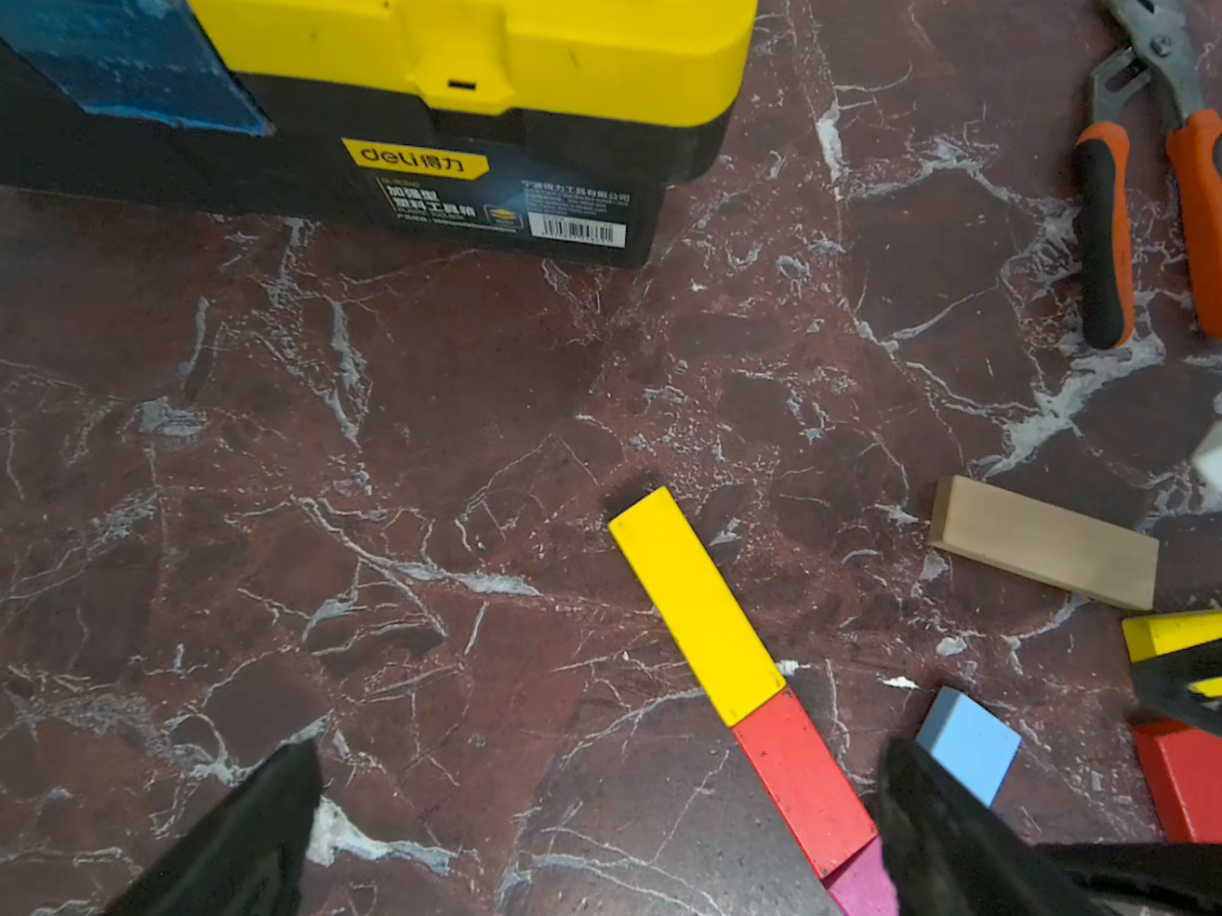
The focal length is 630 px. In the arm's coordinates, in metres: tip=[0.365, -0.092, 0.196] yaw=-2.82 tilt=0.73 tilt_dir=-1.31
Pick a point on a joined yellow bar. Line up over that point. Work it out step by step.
Joined yellow bar: pixel (685, 587)
Where the gripper would land: (575, 653)
Error right in the picture ~ 0.046 m
Error up in the picture ~ 0.026 m
Picture right, in the arm's axes = (cos(yaw), sin(yaw)) = (cos(-2.82), sin(-2.82)) = (-0.949, -0.316)
Picture up, in the arm's axes = (-sin(yaw), cos(yaw)) = (0.316, -0.949)
Move = error right * picture right + error up * picture up = 0.046 * (-0.949, -0.316) + 0.026 * (0.316, -0.949) = (-0.035, -0.039) m
Target = tip + move = (0.365, -0.092) + (-0.035, -0.039) = (0.330, -0.131) m
Length of the move = sqrt((-0.035)**2 + (-0.039)**2) = 0.052 m
Already lined up (within 0.02 m)? 0.052 >= 0.02, so no
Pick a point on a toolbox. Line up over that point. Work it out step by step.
Toolbox: pixel (419, 45)
Where the gripper would land: (575, 653)
Error right in the picture ~ -0.045 m
Error up in the picture ~ 0.156 m
Picture right, in the arm's axes = (cos(yaw), sin(yaw)) = (cos(-2.82), sin(-2.82)) = (-0.949, -0.316)
Picture up, in the arm's axes = (-sin(yaw), cos(yaw)) = (0.316, -0.949)
Move = error right * picture right + error up * picture up = -0.045 * (-0.949, -0.316) + 0.156 * (0.316, -0.949) = (0.092, -0.134) m
Target = tip + move = (0.365, -0.092) + (0.092, -0.134) = (0.457, -0.226) m
Length of the move = sqrt(0.092**2 + (-0.134)**2) = 0.163 m
Already lined up (within 0.02 m)? 0.163 >= 0.02, so no
